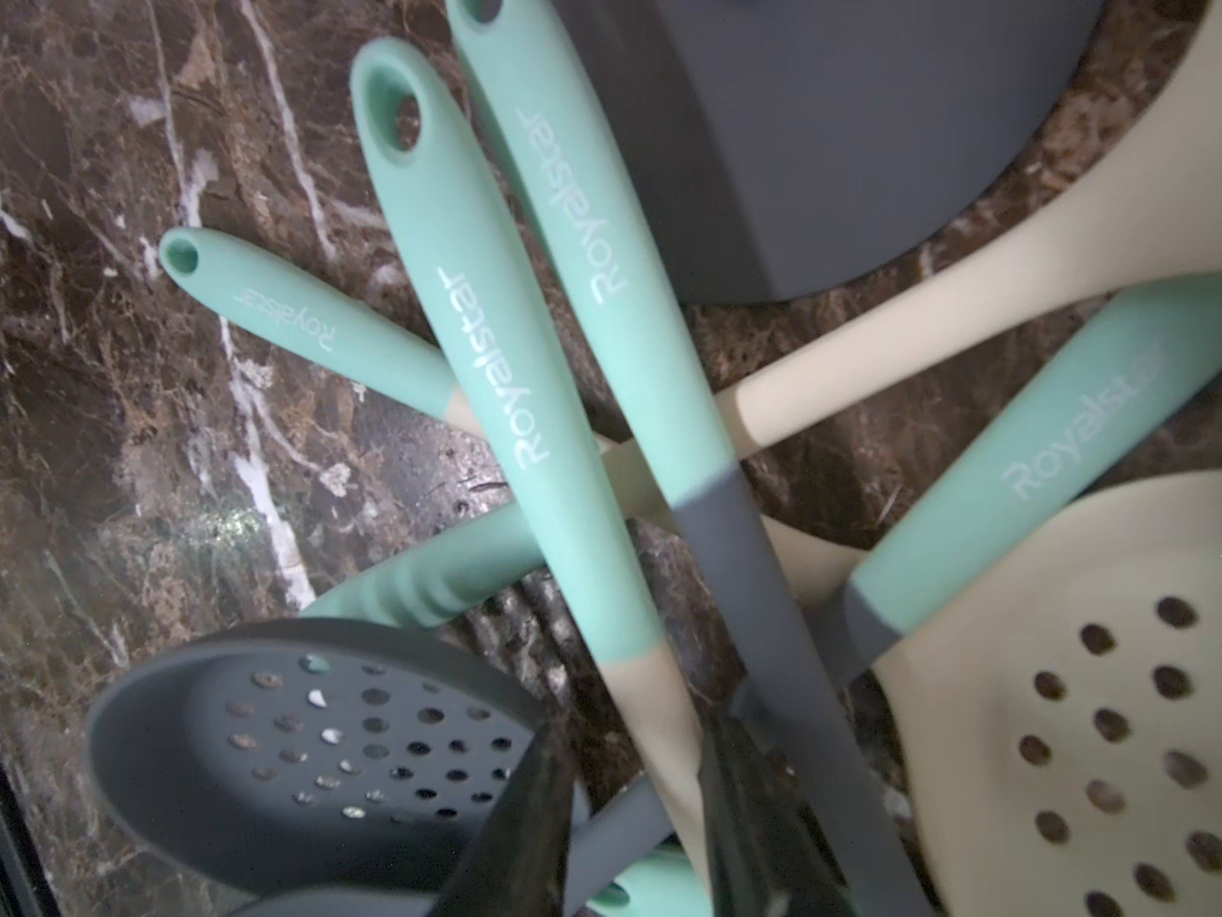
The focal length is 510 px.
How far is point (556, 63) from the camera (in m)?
0.088
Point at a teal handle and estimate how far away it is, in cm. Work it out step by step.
Location: (226, 272)
Opposite edges: (289, 350), (326, 284)
Span in pixels = √((326 − 289)² + (350 − 284)²) = 76 px
True span ≈ 1.9 cm
Distance from the camera = focal length × true span ÷ span in pixels = 510 × 1.9 ÷ 76 = 12.8 cm
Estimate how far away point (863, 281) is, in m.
0.114
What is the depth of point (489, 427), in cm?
9.2
